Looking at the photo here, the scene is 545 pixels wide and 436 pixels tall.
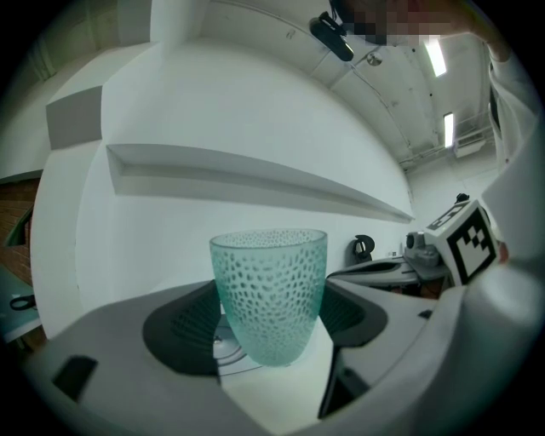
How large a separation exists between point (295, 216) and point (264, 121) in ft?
1.736

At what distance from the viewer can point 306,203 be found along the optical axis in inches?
30.74

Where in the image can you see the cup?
(268, 293)

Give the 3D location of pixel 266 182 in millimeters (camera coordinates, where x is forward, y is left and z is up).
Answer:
(678, 28, 190)

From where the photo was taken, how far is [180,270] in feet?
1.383

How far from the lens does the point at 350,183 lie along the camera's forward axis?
799 millimetres

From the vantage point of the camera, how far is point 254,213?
2.009ft

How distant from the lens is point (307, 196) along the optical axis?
800mm

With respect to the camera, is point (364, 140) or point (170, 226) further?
point (364, 140)

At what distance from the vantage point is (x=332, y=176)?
70.3 cm

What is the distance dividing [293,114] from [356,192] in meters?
0.724

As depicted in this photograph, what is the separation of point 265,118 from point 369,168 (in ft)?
3.769

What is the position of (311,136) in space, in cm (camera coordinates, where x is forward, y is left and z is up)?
(69.3, -23.9, 49.8)

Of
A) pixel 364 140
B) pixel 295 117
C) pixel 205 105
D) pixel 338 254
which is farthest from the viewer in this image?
pixel 364 140

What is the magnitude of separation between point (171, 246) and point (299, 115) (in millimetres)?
1001

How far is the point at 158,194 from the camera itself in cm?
42.8

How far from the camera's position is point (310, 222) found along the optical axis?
766 mm

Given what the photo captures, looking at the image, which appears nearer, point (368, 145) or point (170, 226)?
point (170, 226)
